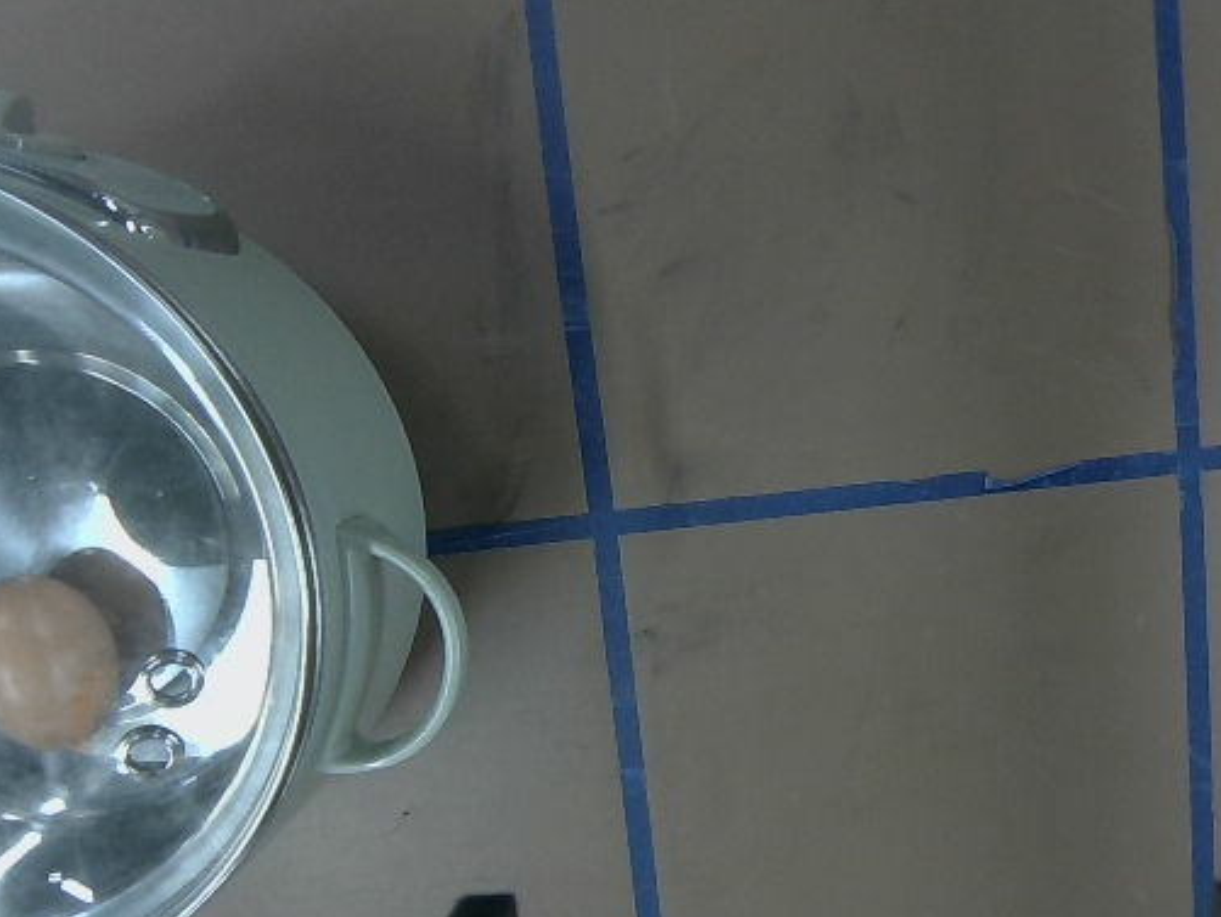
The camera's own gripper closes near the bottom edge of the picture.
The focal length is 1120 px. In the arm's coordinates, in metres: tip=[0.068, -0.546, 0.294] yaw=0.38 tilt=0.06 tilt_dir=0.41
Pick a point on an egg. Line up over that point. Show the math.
Egg: at (52, 667)
Spot straight below the gripper: (756, 577)
Offset right in the picture ≈ -0.230 m
Offset up in the picture ≈ -0.009 m
Picture right, in the arm's axes = (cos(yaw), sin(yaw)) = (cos(0.38), sin(0.38)) = (0.929, 0.371)
Picture up, in the arm's axes = (-sin(yaw), cos(yaw)) = (-0.371, 0.929)
Move = offset right × picture right + offset up × picture up = -0.230 × (0.929, 0.371) + (-0.009) × (-0.371, 0.929) = (-0.210, -0.094) m
Goal = tip + move = (0.068, -0.546) + (-0.210, -0.094) = (-0.142, -0.640) m
Length of the move = √((-0.210)² + (-0.094)²) = 0.230 m
Already lined up (within 0.02 m)? 0.230 ≥ 0.02, so no
